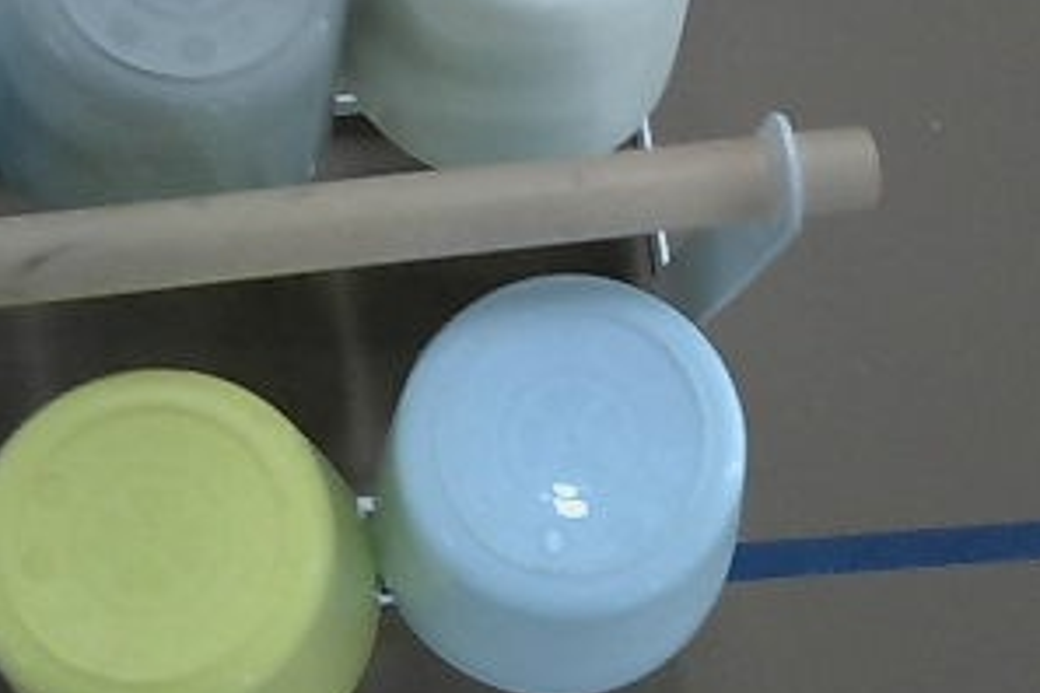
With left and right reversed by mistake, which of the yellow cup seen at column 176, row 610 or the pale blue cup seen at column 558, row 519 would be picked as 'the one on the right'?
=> The yellow cup
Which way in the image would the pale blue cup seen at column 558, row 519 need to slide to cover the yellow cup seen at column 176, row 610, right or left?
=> Left
